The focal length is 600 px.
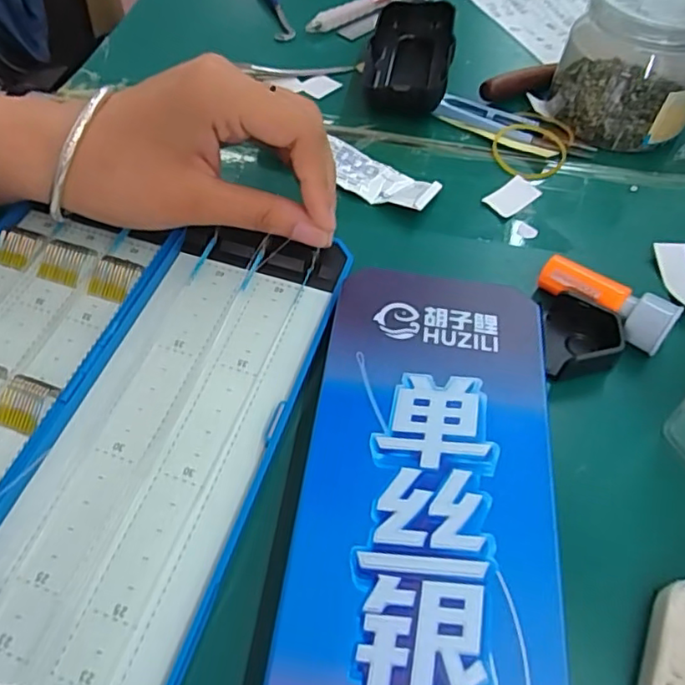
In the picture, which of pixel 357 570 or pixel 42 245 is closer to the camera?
pixel 357 570

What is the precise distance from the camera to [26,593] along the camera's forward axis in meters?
0.21

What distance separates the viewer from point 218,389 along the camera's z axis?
0.25 m

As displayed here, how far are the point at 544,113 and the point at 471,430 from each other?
24.5 cm

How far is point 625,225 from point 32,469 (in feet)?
1.02

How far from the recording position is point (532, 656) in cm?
18.7

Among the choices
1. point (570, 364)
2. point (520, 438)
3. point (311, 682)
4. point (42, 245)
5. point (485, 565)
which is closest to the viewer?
point (311, 682)

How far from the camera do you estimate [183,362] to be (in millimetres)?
260

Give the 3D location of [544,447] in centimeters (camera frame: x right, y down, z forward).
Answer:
(7.3, 3.8, 22.5)

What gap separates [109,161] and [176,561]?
16.2 centimetres

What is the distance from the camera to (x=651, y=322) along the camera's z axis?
266 mm

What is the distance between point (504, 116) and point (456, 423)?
0.23 meters

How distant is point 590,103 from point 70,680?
1.266 ft

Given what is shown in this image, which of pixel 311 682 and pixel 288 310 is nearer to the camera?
pixel 311 682

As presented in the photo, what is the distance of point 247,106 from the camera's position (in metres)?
0.24

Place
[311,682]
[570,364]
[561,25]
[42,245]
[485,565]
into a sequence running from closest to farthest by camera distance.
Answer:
[311,682]
[485,565]
[570,364]
[42,245]
[561,25]

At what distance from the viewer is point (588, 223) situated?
1.072 feet

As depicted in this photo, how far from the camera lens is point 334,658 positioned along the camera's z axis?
0.18m

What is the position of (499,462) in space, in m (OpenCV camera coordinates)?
(0.056, 0.042, 0.221)

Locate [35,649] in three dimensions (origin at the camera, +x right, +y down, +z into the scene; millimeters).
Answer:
(-99, 99, 198)

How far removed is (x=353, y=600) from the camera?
0.19m

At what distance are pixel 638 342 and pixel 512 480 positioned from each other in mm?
103

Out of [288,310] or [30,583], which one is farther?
[288,310]
